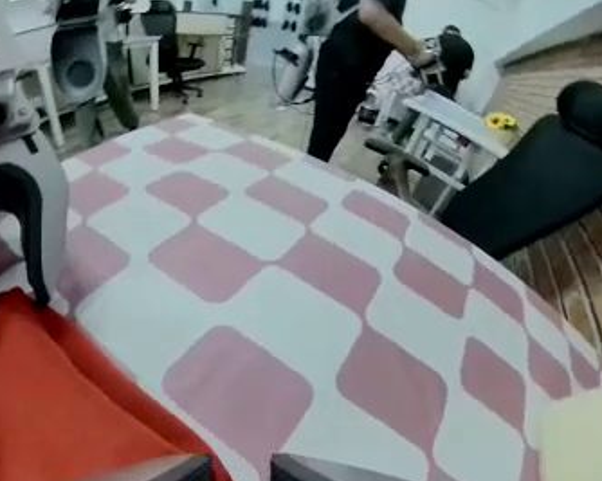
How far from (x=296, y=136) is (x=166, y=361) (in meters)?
2.802

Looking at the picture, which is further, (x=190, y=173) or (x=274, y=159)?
(x=274, y=159)

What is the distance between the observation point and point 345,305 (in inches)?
8.56

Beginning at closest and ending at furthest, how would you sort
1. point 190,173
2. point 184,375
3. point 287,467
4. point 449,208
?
point 287,467 < point 184,375 < point 190,173 < point 449,208

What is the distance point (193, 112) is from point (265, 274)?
10.182 ft

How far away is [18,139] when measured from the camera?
0.120m

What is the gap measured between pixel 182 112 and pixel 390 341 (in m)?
3.187

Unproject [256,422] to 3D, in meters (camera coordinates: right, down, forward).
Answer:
(-0.022, 0.102, 0.130)

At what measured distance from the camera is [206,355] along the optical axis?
0.501 feet

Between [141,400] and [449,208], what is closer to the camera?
[141,400]

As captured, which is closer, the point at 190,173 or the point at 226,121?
the point at 190,173

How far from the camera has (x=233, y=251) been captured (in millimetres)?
231

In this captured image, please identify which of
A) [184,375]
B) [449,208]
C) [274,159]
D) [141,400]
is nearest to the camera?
[141,400]

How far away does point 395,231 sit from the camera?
32.5cm

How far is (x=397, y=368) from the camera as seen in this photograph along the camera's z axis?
7.30 inches

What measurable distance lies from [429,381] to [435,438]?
0.144 ft

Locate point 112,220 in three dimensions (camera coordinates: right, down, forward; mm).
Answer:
(-175, -29, 226)

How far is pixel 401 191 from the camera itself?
2.686ft

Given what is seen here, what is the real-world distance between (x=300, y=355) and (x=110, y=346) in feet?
0.421

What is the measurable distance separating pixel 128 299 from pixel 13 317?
3.14 inches

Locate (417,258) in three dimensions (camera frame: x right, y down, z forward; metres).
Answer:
(0.126, 0.015, 0.298)

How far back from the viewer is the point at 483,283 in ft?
1.004

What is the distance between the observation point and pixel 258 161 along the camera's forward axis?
14.69 inches
